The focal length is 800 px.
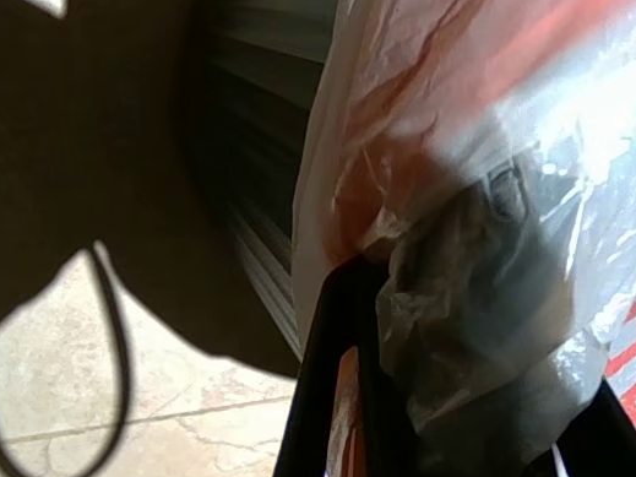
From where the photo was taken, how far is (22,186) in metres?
0.355

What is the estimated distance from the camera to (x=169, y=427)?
401mm

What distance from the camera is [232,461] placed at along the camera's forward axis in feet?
1.367

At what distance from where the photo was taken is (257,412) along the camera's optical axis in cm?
41.4

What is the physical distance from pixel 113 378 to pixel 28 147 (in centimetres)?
11.4

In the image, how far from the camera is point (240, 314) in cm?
39.8

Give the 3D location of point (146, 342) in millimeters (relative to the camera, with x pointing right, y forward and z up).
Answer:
(-83, 387, -51)

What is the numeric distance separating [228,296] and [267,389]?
56 millimetres

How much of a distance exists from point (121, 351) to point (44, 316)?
0.039 meters

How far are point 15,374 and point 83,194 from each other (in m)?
0.091

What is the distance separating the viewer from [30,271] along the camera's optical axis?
0.365 m

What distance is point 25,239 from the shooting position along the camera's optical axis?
1.183 ft

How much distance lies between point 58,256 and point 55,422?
83mm

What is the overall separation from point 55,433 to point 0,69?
169 millimetres

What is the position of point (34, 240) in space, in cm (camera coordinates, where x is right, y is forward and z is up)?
(-12.6, 36.2, -0.2)

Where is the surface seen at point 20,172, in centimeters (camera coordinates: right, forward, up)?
(-12.8, 35.3, 2.7)

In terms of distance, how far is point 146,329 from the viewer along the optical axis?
38.6cm

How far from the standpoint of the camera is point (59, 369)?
37.9cm
